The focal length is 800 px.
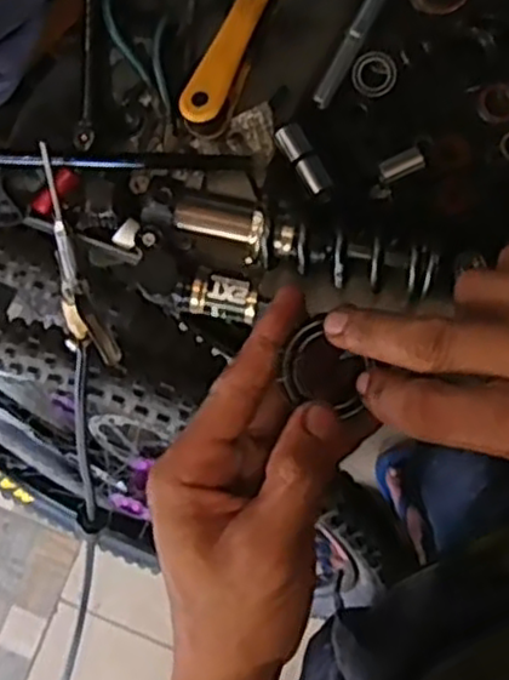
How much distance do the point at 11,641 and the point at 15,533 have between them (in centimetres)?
16.9

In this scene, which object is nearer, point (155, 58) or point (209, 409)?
point (209, 409)

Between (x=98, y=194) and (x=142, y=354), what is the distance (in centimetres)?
27.5

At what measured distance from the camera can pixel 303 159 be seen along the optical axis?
554 millimetres

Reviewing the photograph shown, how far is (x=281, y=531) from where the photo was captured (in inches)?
12.24

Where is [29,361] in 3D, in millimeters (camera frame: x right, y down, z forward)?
(-220, 18, 797)

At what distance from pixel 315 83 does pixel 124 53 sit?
0.464 feet

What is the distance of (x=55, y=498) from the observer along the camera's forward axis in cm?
132.6

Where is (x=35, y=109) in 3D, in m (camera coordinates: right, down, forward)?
(-0.155, -0.164, 0.554)

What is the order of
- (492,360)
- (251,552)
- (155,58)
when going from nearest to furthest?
(492,360), (251,552), (155,58)

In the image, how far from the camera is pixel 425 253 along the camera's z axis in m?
0.52

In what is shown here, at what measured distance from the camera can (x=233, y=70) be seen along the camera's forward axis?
1.786ft

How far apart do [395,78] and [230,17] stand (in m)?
0.13

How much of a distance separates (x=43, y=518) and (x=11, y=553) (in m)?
0.11

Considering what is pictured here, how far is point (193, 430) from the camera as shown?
33.5 centimetres

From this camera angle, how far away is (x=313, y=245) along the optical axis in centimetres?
52.3

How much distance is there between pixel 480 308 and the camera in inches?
11.69

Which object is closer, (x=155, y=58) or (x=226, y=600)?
(x=226, y=600)

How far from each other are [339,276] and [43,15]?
26.8 cm

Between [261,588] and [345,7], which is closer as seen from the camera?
[261,588]

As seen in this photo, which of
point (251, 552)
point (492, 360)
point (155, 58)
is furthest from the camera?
point (155, 58)

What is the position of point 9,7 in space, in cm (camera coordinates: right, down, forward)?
(-16.1, -21.8, 50.5)

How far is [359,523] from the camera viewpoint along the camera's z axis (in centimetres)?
85.0
